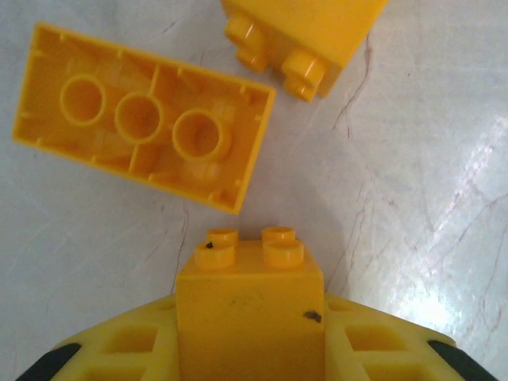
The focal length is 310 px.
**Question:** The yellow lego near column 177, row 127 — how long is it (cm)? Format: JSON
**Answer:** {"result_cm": 6}

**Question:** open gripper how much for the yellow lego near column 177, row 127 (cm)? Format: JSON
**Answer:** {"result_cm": 3}

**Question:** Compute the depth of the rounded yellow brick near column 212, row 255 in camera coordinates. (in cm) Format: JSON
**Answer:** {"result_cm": 7}

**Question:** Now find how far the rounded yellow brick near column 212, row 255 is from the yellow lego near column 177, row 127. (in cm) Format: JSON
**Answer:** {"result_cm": 3}

